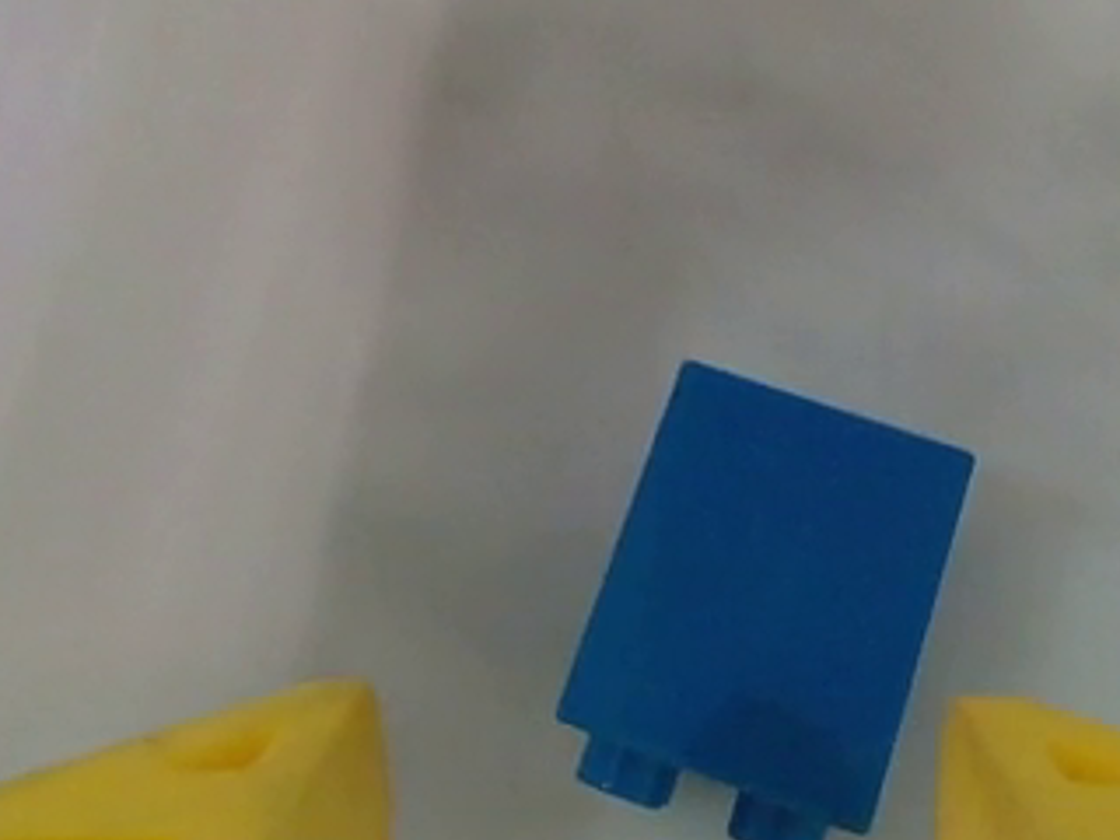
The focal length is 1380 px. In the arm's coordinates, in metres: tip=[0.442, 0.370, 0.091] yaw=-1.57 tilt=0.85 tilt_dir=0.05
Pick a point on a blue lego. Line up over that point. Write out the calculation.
Blue lego: pixel (775, 572)
Spot straight below the gripper: (690, 787)
Gap right in the picture ≈ 0.009 m
Gap up in the picture ≈ 0.020 m
Picture right, in the arm's axes = (cos(yaw), sin(yaw)) = (cos(-1.57), sin(-1.57)) = (0.001, -1.000)
Picture up, in the arm's axes = (-sin(yaw), cos(yaw)) = (1.000, 0.001)
Move = gap right × picture right + gap up × picture up = 0.009 × (0.001, -1.000) + 0.020 × (1.000, 0.001) = (0.020, -0.009) m
Goal = tip + move = (0.442, 0.370) + (0.020, -0.009) = (0.462, 0.361) m
Distance to move = √(0.020² + (-0.009)²) = 0.022 m
Lined up before the move (within 0.02 m)? 0.022 ≥ 0.02, so no
